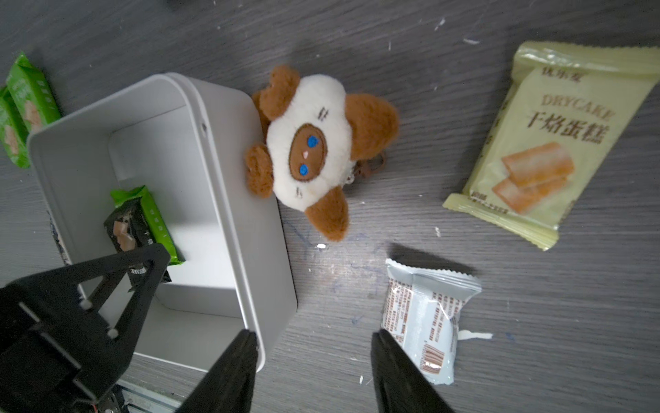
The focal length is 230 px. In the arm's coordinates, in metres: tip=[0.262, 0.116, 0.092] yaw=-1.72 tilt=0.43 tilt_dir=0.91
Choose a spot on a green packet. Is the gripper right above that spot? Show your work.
Green packet: at (578, 91)
Going straight down, the gripper lands at: (365, 253)
Offset right in the image: about 0.091 m
Offset up in the image: about 0.095 m
Image right, in the arm's axes = (cos(yaw), sin(yaw)) = (cos(-1.72), sin(-1.72)) = (-0.149, -0.989)
Image up, in the arm's axes = (-sin(yaw), cos(yaw)) = (0.989, -0.149)
Move = offset right * image right + offset up * image up = 0.091 * (-0.149, -0.989) + 0.095 * (0.989, -0.149) = (0.080, -0.104) m
Goal = tip + move = (0.262, 0.116) + (0.080, -0.104) = (0.342, 0.012) m
Distance to move = sqrt(0.080^2 + (-0.104)^2) = 0.131 m
Lined up (within 0.02 m)? 0.131 >= 0.02, so no
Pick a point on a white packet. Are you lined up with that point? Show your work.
White packet: at (427, 294)
Going straight down, the gripper lands at: (365, 253)
Offset right in the image: about 0.043 m
Offset up in the image: about -0.012 m
Image right, in the arm's axes = (cos(yaw), sin(yaw)) = (cos(-1.72), sin(-1.72)) = (-0.149, -0.989)
Image up, in the arm's axes = (-sin(yaw), cos(yaw)) = (0.989, -0.149)
Move = offset right * image right + offset up * image up = 0.043 * (-0.149, -0.989) + (-0.012) * (0.989, -0.149) = (-0.018, -0.041) m
Goal = tip + move = (0.262, 0.116) + (-0.018, -0.041) = (0.244, 0.075) m
Distance to move = sqrt((-0.018)^2 + (-0.041)^2) = 0.045 m
Lined up (within 0.02 m)? 0.045 >= 0.02, so no
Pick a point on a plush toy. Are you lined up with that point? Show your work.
Plush toy: at (326, 129)
Going straight down, the gripper lands at: (365, 253)
Offset right in the image: about -0.016 m
Offset up in the image: about 0.079 m
Image right, in the arm's axes = (cos(yaw), sin(yaw)) = (cos(-1.72), sin(-1.72)) = (-0.149, -0.989)
Image up, in the arm's axes = (-sin(yaw), cos(yaw)) = (0.989, -0.149)
Move = offset right * image right + offset up * image up = -0.016 * (-0.149, -0.989) + 0.079 * (0.989, -0.149) = (0.081, 0.004) m
Goal = tip + move = (0.262, 0.116) + (0.081, 0.004) = (0.343, 0.120) m
Distance to move = sqrt(0.081^2 + 0.004^2) = 0.081 m
Lined up (within 0.02 m)? 0.081 >= 0.02, so no
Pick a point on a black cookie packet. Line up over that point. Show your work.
Black cookie packet: at (127, 228)
Going straight down, the gripper lands at: (365, 253)
Offset right in the image: about -0.199 m
Offset up in the image: about 0.003 m
Image right, in the arm's axes = (cos(yaw), sin(yaw)) = (cos(-1.72), sin(-1.72)) = (-0.149, -0.989)
Image up, in the arm's axes = (-sin(yaw), cos(yaw)) = (0.989, -0.149)
Move = offset right * image right + offset up * image up = -0.199 * (-0.149, -0.989) + 0.003 * (0.989, -0.149) = (0.033, 0.196) m
Goal = tip + move = (0.262, 0.116) + (0.033, 0.196) = (0.295, 0.312) m
Distance to move = sqrt(0.033^2 + 0.196^2) = 0.199 m
Lined up to begin with (within 0.02 m)? 0.199 >= 0.02, so no
